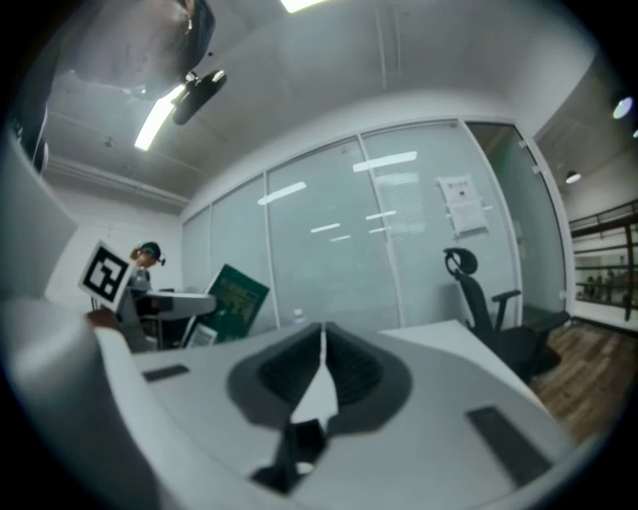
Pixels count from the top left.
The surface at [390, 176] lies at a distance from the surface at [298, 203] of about 845 mm.
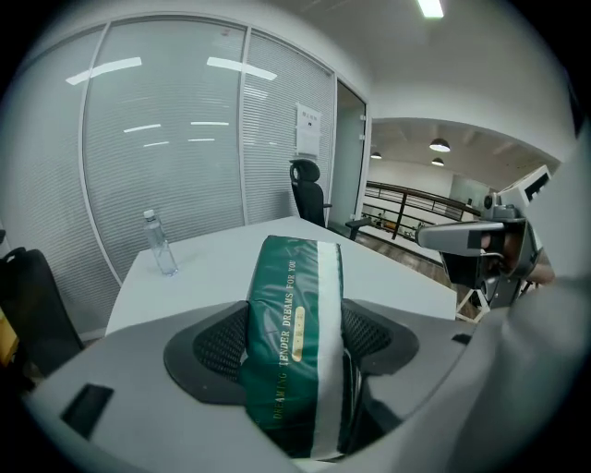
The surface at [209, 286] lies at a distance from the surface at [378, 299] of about 507 mm.
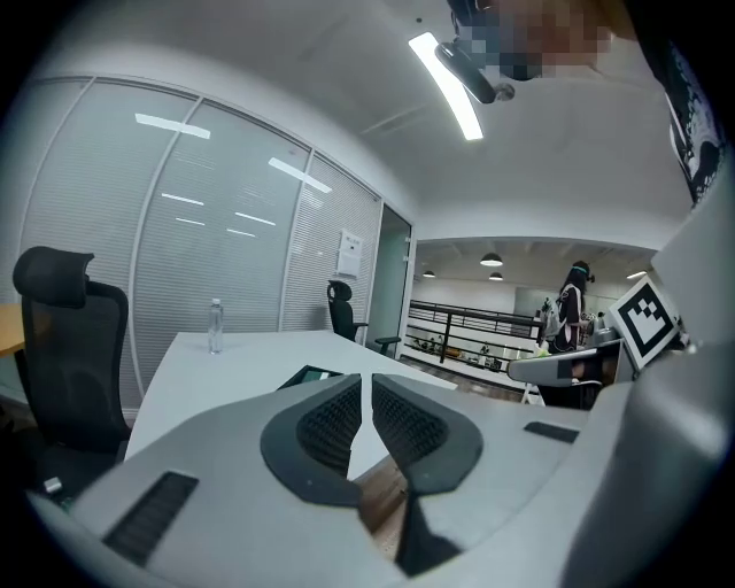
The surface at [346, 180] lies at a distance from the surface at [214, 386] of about 2001 mm.
